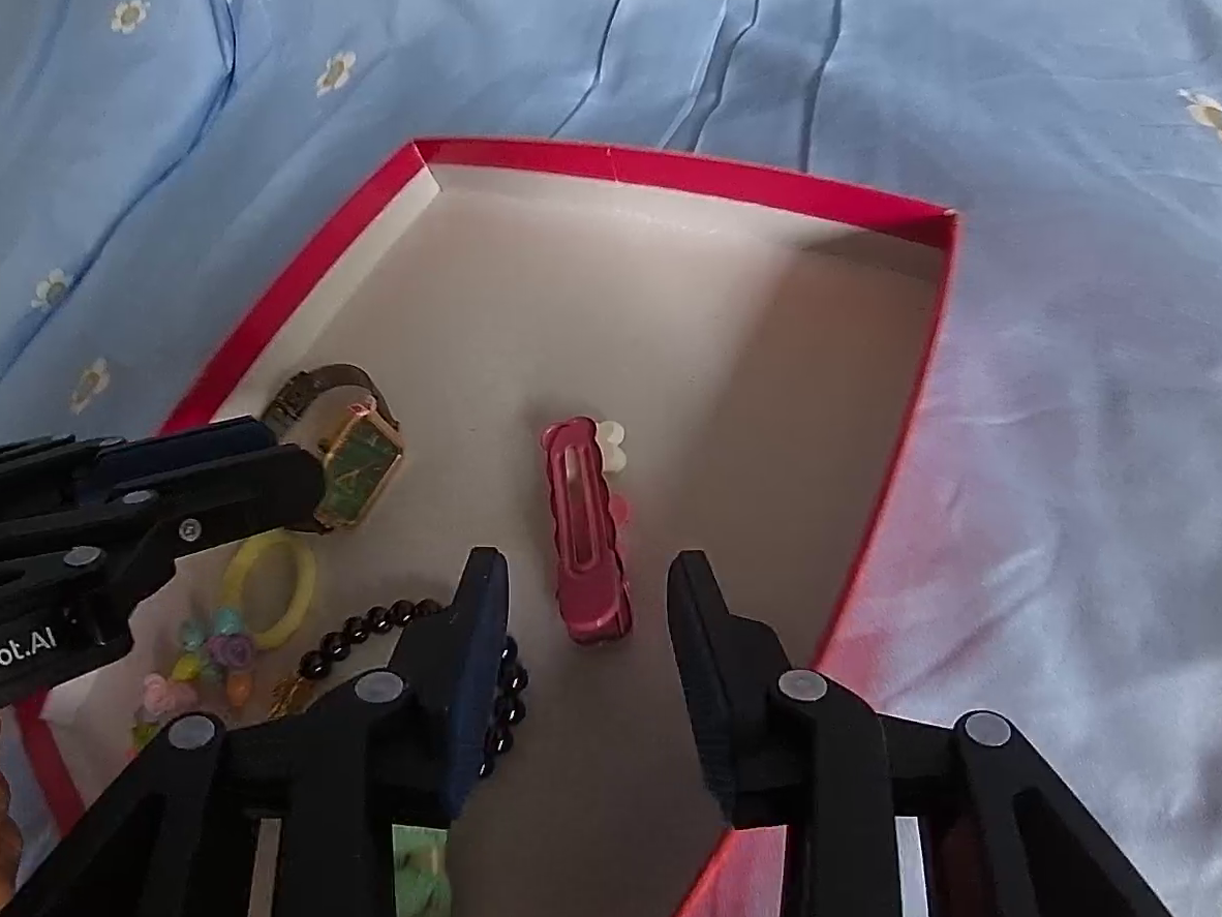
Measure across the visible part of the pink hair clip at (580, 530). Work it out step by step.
Actual size ≈ 1.6 cm
Opposite edges: (552, 532), (620, 528)
Size in the image = √((620 - 552)² + (532 - 528)²) = 68 px
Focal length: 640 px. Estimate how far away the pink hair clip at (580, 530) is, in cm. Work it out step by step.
Depth = focal length × actual size / size in the image = 640 × 1.6 / 68 = 15.1 cm
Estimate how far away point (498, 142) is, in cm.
22.2
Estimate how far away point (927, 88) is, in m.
0.207
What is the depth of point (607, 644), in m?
0.138
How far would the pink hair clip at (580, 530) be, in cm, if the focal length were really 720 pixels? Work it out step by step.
Depth = focal length × actual size / size in the image = 720 × 1.6 / 68 = 16.9 cm
